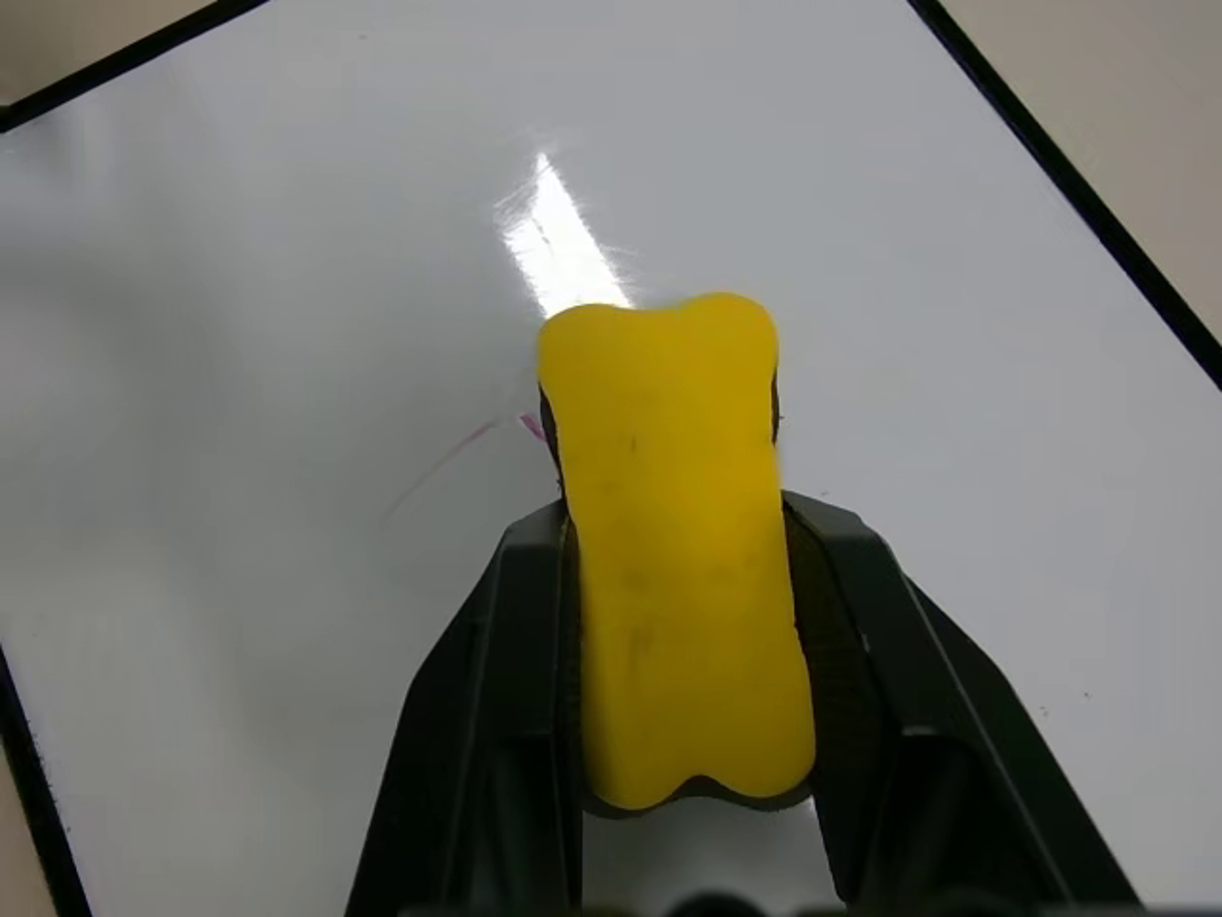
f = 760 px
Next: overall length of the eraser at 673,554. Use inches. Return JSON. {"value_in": 2.3}
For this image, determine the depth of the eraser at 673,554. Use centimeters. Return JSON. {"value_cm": 8.4}
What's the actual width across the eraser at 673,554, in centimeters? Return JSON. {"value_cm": 2.4}
